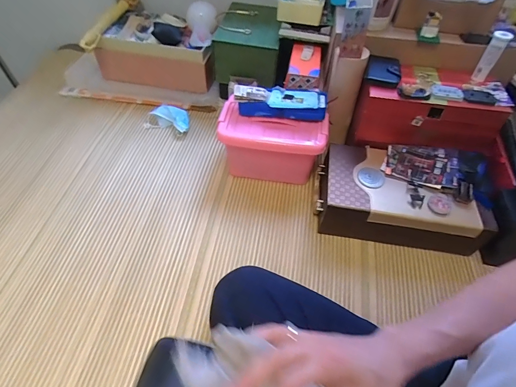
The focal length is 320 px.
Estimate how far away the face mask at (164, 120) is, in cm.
95.6
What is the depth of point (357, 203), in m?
0.685
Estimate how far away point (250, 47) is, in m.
0.922
